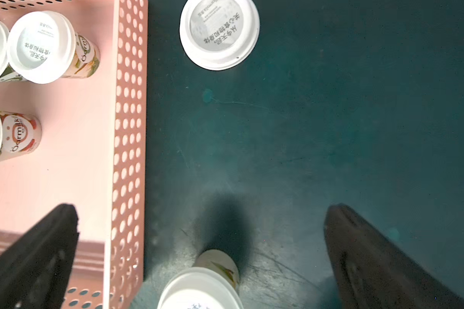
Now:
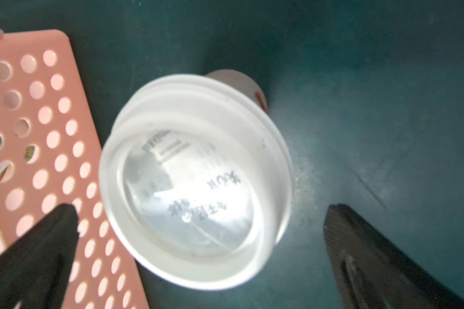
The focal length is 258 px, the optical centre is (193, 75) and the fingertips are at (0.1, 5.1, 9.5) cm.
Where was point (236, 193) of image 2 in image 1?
[236, 25]
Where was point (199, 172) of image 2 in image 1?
[222, 19]
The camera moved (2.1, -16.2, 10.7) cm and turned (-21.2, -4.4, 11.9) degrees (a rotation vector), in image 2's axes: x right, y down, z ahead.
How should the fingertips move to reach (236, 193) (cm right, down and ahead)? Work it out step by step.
Match in image 1: (236, 25)
Lens distortion: small
Corrected for the turn = (236, 25) rotated by (21.2, 4.4, -11.9) degrees = (241, -101)
Disparity in y = -101 - 193 = -294 px
Pixels from centre = -101 - 75 = -176 px
Depth = (focal length · move down - pixels from centre · move ahead) / disparity = (258 · (-16.2) - (-176) · 10.7) / (-294) = (-4179.6 - (-1883.2)) / (-294) = -2296.4 / (-294) = 7.8 cm
Right of the camera ≈ 1.3 cm
Down from the camera ≈ 3.4 cm
Offset = (right, down, depth) - fingertips = (1.3, 3.4, 7.8) - (0.1, 5.1, 9.5) = (1.2, -1.7, -1.7) cm
Between the fingers? no
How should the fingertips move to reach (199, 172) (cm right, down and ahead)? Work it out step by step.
Match in image 1: (222, 19)
Lens distortion: small
Corrected for the turn = (222, 19) rotated by (21.2, 4.4, -11.9) degrees = (224, -105)
Disparity in y = -105 - 172 = -277 px
Pixels from centre = -105 - 75 = -180 px
Depth = (focal length · move down - pixels from centre · move ahead) / disparity = (258 · (-16.2) - (-180) · 10.7) / (-277) = (-4179.6 - (-1926)) / (-277) = -2253.6 / (-277) = 8.1 cm
Right of the camera ≈ 0.2 cm
Down from the camera ≈ 2.9 cm
Offset = (right, down, depth) - fingertips = (0.2, 2.9, 8.1) - (0.1, 5.1, 9.5) = (0.1, -2.2, -1.4) cm
Between the fingers? no
